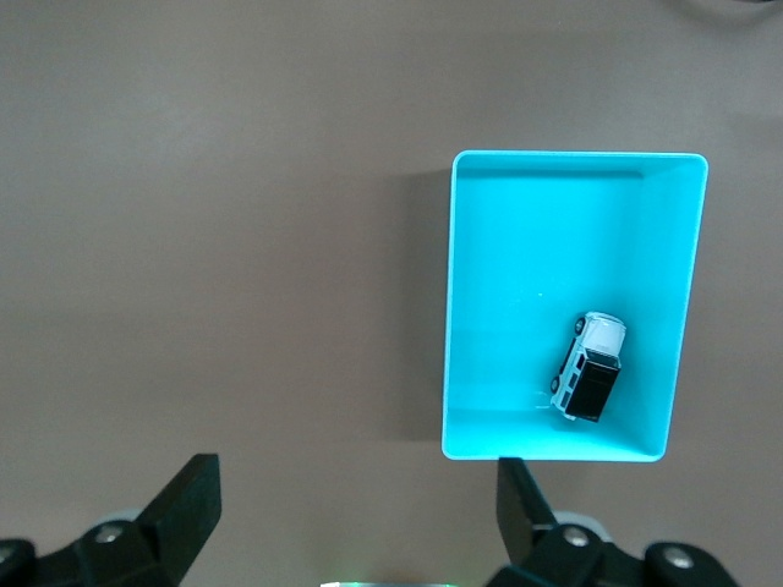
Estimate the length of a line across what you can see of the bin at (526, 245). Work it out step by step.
Actual size ~ 25.4 cm
Opposite edges: (447, 302), (687, 310)
Size in pixels = sqrt((687 - 447)**2 + (310 - 302)**2) = 240 px
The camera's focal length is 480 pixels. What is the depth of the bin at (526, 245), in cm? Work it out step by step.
Depth = focal length * actual size / size in pixels = 480 * 25.4 / 240 = 50.8 cm
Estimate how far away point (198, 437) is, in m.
0.62
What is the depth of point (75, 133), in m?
0.54
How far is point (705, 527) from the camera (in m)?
0.64
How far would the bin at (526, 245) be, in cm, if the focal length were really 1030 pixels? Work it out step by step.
Depth = focal length * actual size / size in pixels = 1030 * 25.4 / 240 = 109.0 cm
